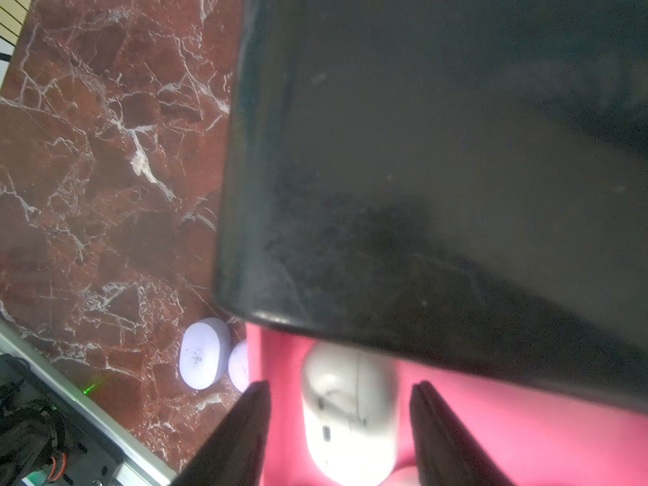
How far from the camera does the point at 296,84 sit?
0.227 feet

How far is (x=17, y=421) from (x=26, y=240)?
0.186 meters

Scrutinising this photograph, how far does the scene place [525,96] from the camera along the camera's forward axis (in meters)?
0.058

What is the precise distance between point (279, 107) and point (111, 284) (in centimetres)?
34.3

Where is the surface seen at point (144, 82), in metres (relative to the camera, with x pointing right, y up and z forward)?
(-0.192, 0.161, 0.302)

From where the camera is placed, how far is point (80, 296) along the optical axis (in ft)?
1.080

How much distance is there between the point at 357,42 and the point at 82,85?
1.313 ft

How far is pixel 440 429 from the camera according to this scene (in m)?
0.070

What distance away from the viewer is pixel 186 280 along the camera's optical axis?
0.964ft

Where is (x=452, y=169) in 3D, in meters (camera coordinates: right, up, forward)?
(0.029, 0.016, 0.061)

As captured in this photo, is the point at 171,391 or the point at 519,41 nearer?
the point at 519,41

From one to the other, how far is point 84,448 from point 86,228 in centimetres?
22.9

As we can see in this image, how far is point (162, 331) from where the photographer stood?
0.993ft

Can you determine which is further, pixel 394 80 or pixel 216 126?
pixel 216 126

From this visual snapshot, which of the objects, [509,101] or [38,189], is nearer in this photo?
[509,101]

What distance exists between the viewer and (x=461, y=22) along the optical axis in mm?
61

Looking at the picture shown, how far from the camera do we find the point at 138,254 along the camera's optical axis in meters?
0.308

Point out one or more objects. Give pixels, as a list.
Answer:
- white case (350,403)
